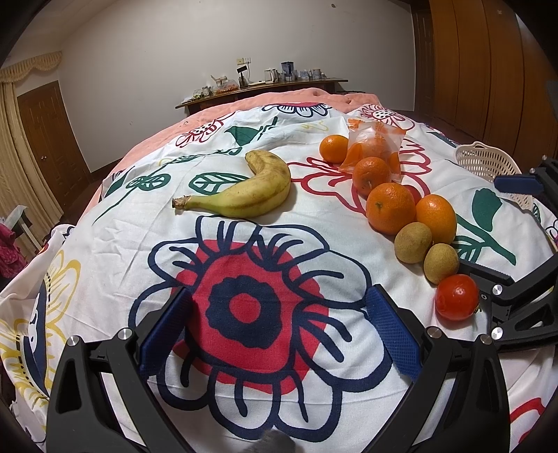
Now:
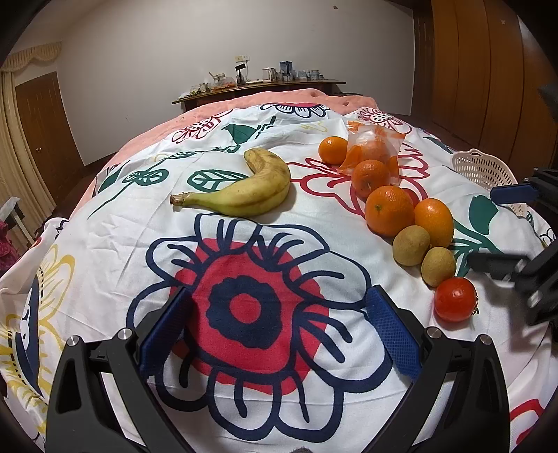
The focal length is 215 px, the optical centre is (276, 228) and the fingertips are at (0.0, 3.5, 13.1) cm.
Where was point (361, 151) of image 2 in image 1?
[361, 148]
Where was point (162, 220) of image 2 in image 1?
[164, 223]
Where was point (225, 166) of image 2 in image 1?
[227, 168]
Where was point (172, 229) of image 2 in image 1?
[174, 231]
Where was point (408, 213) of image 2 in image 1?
[410, 210]
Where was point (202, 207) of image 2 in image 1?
[203, 209]
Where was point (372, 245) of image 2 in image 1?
[372, 244]
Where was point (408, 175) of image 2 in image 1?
[410, 170]
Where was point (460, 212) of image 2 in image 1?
[463, 206]
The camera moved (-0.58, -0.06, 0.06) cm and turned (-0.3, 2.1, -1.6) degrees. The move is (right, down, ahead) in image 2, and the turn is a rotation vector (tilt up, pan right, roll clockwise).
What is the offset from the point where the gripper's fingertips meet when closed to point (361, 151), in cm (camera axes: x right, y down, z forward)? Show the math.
In image 1: (361, 148)
Lens distortion: too large to triangulate
Depth by eye ≈ 21.1 cm
Right of the camera ≈ 9.2 cm
Down from the camera ≈ -8.4 cm
From the fingertips = (right, down, depth) − fingertips = (9.2, -8.4, 21.1) − (0.0, 3.5, 13.1) = (9.2, -11.9, 8.0) cm
Would the fingertips close on that exact spot? no
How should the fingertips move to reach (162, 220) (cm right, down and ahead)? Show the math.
In image 1: (164, 223)
Lens distortion: too large to triangulate
Depth by eye ≈ 14.5 cm
Right of the camera ≈ -8.6 cm
Down from the camera ≈ -0.6 cm
From the fingertips = (right, down, depth) − fingertips = (-8.6, -0.6, 14.5) − (0.0, 3.5, 13.1) = (-8.6, -4.1, 1.4) cm
Would the fingertips close on that exact spot? no
